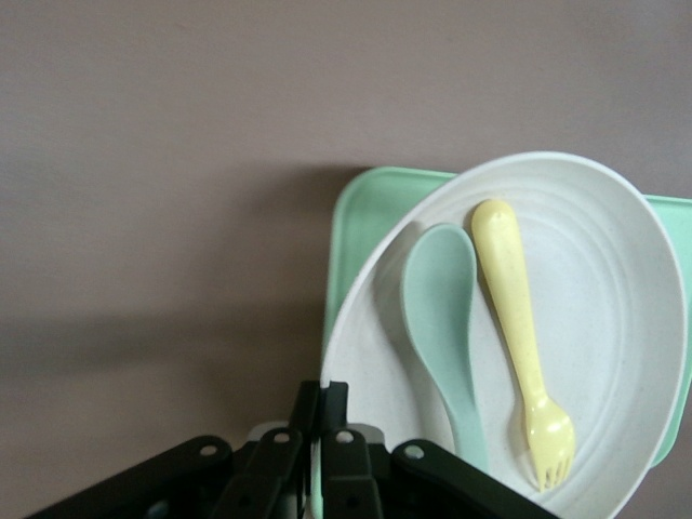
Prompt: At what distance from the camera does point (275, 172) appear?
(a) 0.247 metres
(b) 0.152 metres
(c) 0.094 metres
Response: (a)

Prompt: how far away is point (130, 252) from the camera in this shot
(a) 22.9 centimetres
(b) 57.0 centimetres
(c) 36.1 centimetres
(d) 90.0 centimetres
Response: (a)

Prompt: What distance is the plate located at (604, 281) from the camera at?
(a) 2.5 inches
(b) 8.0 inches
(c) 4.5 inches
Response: (b)

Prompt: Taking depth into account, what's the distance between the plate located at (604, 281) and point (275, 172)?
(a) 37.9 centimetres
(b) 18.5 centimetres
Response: (b)

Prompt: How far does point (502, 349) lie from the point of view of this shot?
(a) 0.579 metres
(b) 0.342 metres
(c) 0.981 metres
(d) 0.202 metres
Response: (d)

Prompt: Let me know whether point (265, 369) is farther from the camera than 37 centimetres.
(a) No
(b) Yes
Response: (a)

